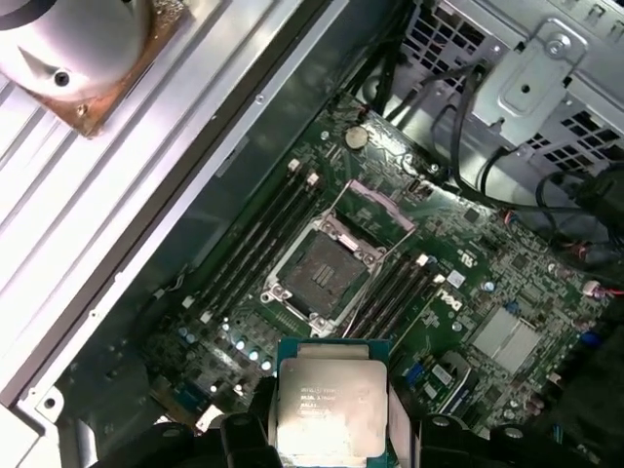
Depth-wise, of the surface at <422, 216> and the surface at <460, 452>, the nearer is the surface at <460, 452>.
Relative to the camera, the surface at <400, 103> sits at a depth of 36.2 centimeters.
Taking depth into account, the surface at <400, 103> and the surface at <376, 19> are 7.8 centimeters apart.
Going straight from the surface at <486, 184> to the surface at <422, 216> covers 7.0 centimeters.
